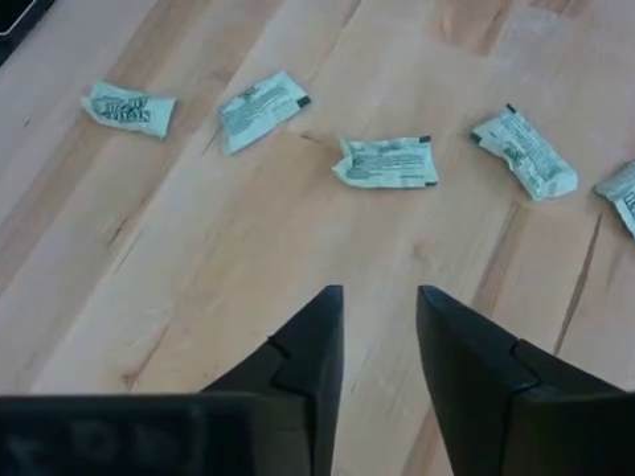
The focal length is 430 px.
(1) Give me the depth of the spot at pixel (455,196).
(A) 11.6 cm (B) 22.4 cm (C) 6.0 cm (D) 3.1 cm
Solution: B
(2) Pick the nearer of the spot at pixel (408,438) and the spot at pixel (132,69).
(A) the spot at pixel (408,438) (B) the spot at pixel (132,69)
Solution: A
(3) Between the spot at pixel (163,435) and the spot at pixel (397,366), which is at greater depth?
(A) the spot at pixel (397,366) (B) the spot at pixel (163,435)
Solution: A
